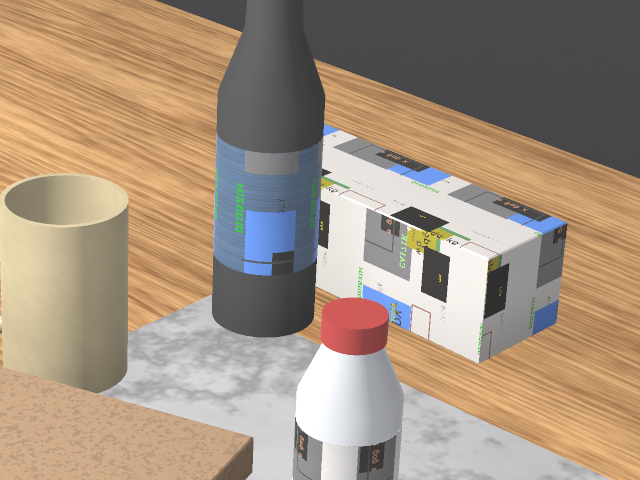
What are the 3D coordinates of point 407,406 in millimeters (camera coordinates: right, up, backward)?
(47, -90, -1076)

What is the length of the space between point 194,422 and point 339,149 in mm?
269

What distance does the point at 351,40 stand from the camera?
3.49 meters

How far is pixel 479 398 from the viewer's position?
1088 millimetres

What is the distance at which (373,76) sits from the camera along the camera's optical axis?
334.1cm

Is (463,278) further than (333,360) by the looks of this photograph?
Yes

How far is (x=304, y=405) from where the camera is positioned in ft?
2.92

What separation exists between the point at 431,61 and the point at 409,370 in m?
2.34

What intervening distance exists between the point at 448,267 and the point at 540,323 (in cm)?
7.7

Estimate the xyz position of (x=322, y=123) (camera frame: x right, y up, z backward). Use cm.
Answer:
(0.1, 6.5, -110.4)

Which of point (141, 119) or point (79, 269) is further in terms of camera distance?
point (141, 119)

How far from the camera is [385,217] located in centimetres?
113.9

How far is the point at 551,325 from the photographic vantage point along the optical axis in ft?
3.83

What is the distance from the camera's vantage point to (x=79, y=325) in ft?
3.44

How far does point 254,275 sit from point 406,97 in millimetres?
396

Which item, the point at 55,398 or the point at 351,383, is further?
the point at 55,398

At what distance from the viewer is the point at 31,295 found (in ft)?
3.42
